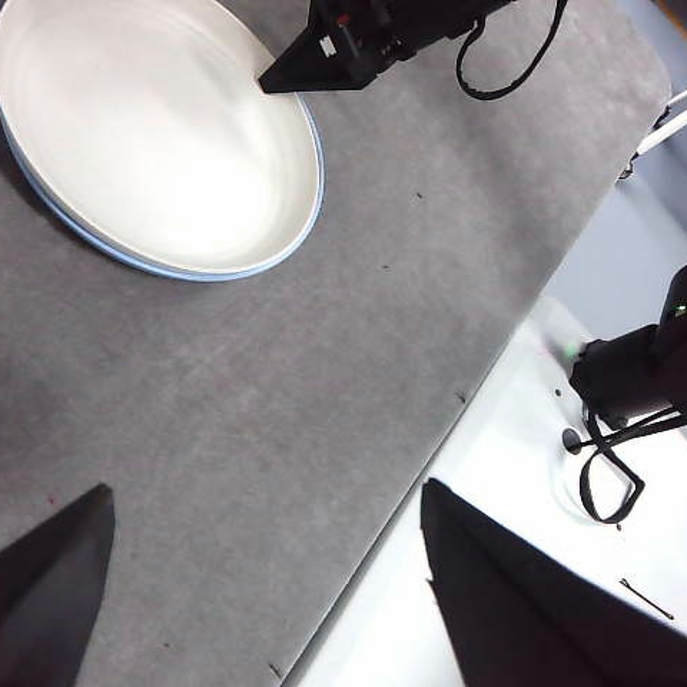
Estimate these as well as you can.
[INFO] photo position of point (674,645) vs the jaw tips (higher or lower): Lower.
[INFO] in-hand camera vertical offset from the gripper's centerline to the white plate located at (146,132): Up 2.1 inches.
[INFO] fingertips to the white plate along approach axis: 12.4 inches.
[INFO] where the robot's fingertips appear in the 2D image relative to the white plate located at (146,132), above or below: Below.
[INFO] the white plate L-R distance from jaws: Left 3.0 inches.
